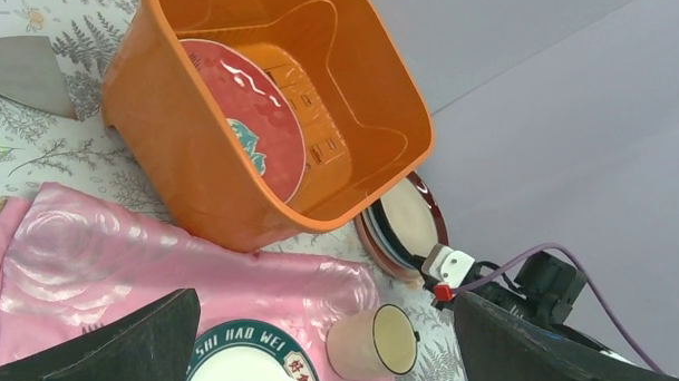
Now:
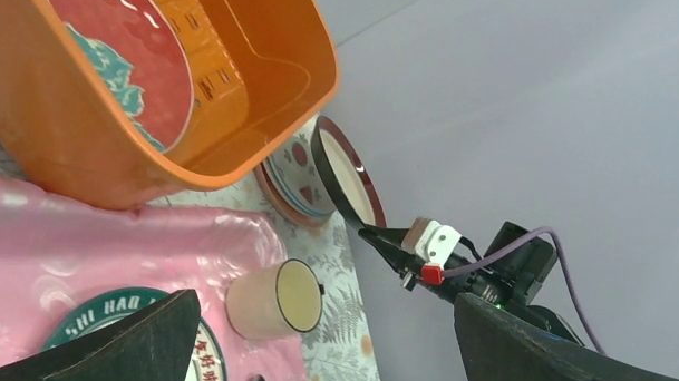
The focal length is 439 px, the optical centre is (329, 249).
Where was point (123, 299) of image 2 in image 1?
[241, 329]
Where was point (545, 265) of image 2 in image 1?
moved
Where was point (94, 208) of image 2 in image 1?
[224, 250]
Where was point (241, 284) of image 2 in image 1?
[340, 327]
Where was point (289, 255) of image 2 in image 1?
[385, 302]
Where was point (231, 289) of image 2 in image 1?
[331, 330]
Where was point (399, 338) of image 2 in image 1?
out of view
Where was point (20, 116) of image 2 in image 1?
[179, 176]
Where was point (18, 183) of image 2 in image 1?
[172, 227]
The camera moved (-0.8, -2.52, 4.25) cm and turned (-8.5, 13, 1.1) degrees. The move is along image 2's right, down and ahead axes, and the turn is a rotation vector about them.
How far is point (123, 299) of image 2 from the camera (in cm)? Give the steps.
Match in image 1: (241, 329)
Lens distortion: small
Corrected for the turn = (241, 329) rotated by (8.5, -13, -1.1) degrees = (134, 269)
Shift in y = 269 - 299 = -30 px
Pixels from centre = 269 - 249 = 20 px
Depth = (focal length × move down - pixels from centre × move ahead) / shift = (439 × (-2.52) - 20 × 4.25) / (-30) = (-1106.28 - 85) / (-30) = -1191.28 / (-30) = 39.7 cm
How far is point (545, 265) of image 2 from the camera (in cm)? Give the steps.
Match in image 1: it moved, so can't triangulate
Estimated depth ≈ 49.1 cm
